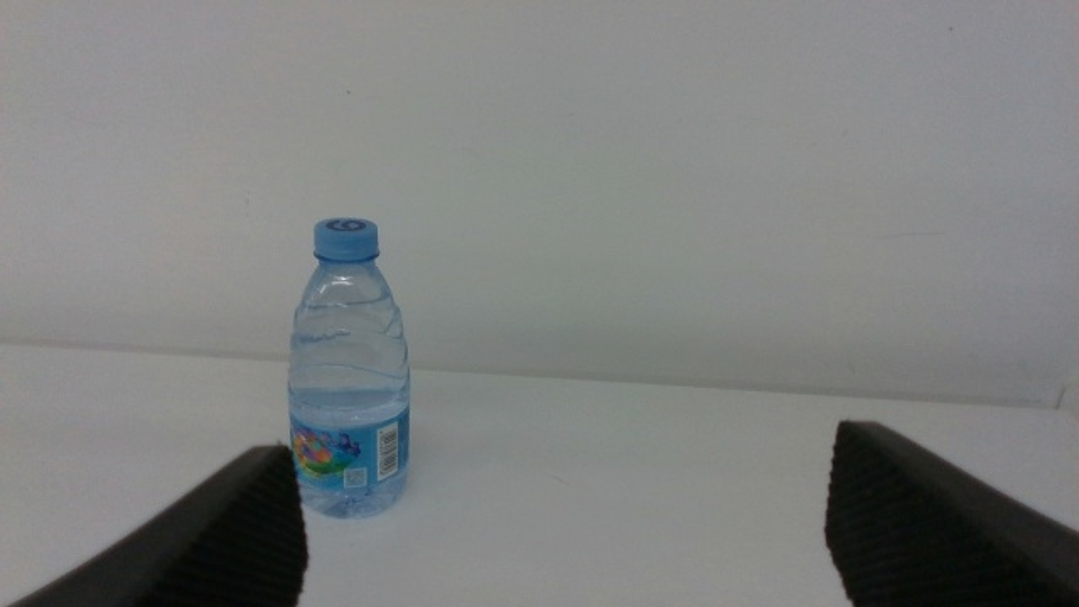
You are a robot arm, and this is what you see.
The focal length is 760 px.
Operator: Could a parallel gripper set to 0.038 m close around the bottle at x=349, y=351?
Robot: No
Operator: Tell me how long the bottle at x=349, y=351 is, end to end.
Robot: 0.167 m
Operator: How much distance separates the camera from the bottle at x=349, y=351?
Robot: 0.413 m
